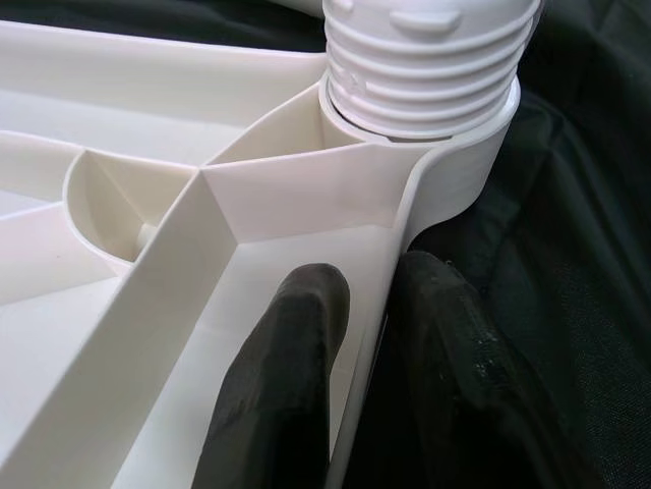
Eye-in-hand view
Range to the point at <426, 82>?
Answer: 0.086 m
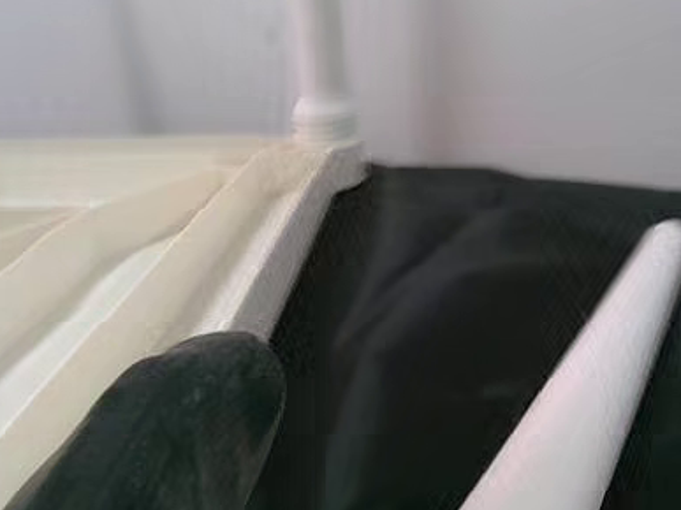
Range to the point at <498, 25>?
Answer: 0.481 m
